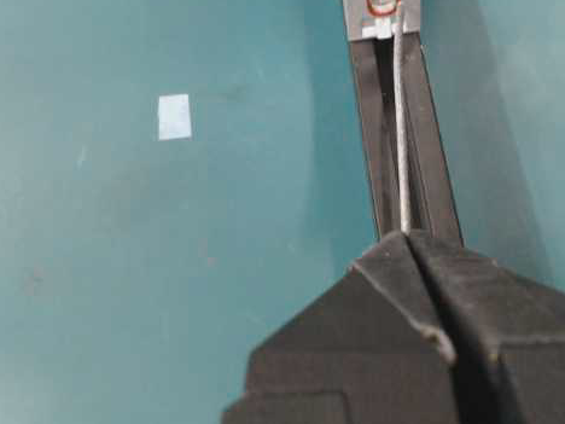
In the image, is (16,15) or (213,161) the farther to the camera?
(16,15)

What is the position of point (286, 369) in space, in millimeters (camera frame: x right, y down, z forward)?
(0, 16, 82)

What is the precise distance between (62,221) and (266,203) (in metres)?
0.064

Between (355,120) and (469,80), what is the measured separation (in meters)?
0.039

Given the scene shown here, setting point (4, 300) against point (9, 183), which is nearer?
point (4, 300)

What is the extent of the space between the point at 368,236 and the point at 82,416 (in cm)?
9.4

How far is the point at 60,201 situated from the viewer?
25.1 cm

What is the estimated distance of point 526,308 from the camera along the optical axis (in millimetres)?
96

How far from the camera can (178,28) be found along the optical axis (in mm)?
281

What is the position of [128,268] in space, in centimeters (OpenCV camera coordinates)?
(-4.6, 1.7, 23.6)

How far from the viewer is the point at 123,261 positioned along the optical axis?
0.778ft

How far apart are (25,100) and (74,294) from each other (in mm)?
79

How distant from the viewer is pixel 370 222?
9.11 inches

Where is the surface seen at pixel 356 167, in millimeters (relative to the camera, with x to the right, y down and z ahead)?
(23, -14, 242)

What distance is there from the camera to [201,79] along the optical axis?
26.8 cm

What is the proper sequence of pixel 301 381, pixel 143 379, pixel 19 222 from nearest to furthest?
pixel 301 381, pixel 143 379, pixel 19 222

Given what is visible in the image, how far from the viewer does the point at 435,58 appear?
25.9 cm

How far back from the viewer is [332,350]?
8.5 cm

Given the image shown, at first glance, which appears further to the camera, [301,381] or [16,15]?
[16,15]

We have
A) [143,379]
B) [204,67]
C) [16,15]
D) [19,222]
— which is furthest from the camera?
[16,15]

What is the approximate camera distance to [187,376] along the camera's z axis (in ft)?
0.710

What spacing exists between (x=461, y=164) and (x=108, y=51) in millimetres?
130
